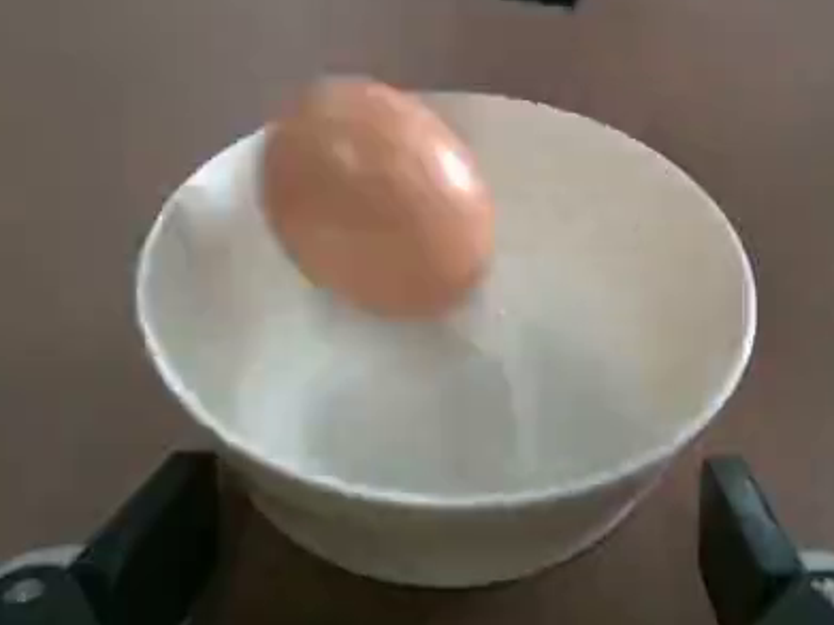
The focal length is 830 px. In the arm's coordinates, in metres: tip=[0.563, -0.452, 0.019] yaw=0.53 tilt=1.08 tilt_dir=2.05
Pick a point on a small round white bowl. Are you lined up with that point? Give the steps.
Small round white bowl: at (506, 476)
Going straight down, the gripper lands at: (460, 505)
Error right in the image ≈ 0.009 m
Error up in the image ≈ 0.007 m
Image right, in the arm's axes = (cos(yaw), sin(yaw)) = (cos(0.53), sin(0.53)) = (0.863, 0.506)
Image up, in the arm's axes = (-sin(yaw), cos(yaw)) = (-0.506, 0.863)
Move = error right × image right + error up × image up = 0.009 × (0.863, 0.506) + 0.007 × (-0.506, 0.863) = (0.004, 0.011) m
New position = tip + move = (0.563, -0.452) + (0.004, 0.011) = (0.567, -0.441) m
Length of the move = √(0.004² + 0.011²) = 0.012 m
Lined up (within 0.02 m)? 0.012 < 0.02, so yes
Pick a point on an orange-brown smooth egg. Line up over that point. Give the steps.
Orange-brown smooth egg: at (374, 197)
Going straight down, the gripper lands at: (460, 505)
Error right in the image ≈ -0.021 m
Error up in the image ≈ 0.039 m
Image right, in the arm's axes = (cos(yaw), sin(yaw)) = (cos(0.53), sin(0.53)) = (0.863, 0.506)
Image up, in the arm's axes = (-sin(yaw), cos(yaw)) = (-0.506, 0.863)
Move = error right × image right + error up × image up = -0.021 × (0.863, 0.506) + 0.039 × (-0.506, 0.863) = (-0.038, 0.023) m
New position = tip + move = (0.563, -0.452) + (-0.038, 0.023) = (0.525, -0.429) m
Length of the move = √((-0.038)² + 0.023²) = 0.044 m
Lined up already (within 0.02 m)? 0.044 ≥ 0.02, so no
